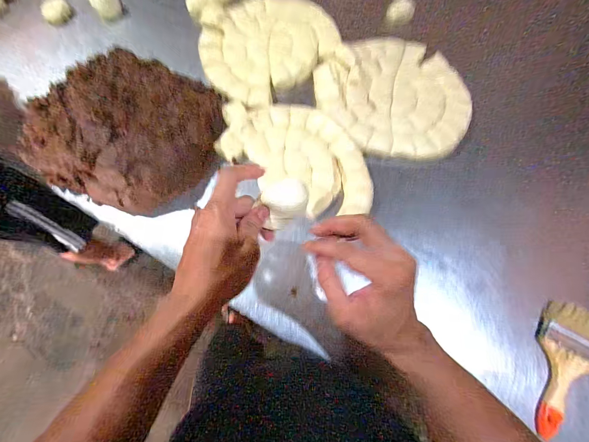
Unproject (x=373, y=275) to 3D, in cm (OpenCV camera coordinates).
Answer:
(6.5, 4.5, 24.0)

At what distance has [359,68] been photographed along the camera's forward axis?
65.1 centimetres

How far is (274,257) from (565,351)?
0.512 meters

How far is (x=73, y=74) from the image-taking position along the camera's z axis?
0.543m

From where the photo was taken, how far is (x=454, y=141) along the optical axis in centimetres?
58.8

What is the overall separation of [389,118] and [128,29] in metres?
0.638

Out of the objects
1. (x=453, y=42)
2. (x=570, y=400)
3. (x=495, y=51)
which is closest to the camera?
(x=570, y=400)

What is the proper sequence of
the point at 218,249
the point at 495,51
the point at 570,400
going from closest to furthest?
the point at 218,249 → the point at 570,400 → the point at 495,51

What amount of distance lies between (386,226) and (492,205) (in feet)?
0.598

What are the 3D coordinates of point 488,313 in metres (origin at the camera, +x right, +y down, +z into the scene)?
(0.350, 0.166, 0.521)

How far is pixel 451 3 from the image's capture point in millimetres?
641

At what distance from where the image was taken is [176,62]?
65.0cm

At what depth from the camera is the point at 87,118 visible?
1.638ft

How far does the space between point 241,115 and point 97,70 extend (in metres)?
0.274

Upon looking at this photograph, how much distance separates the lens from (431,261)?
1.816 feet

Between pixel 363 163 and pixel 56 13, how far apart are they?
81.0 cm

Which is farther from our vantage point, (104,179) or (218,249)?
(104,179)

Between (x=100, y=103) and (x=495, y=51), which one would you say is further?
(x=495, y=51)

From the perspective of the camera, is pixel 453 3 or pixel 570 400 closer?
pixel 570 400

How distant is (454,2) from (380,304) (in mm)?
730

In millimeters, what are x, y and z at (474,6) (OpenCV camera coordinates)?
(377, -448, 605)

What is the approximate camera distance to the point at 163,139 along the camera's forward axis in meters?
0.526

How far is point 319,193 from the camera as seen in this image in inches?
22.02
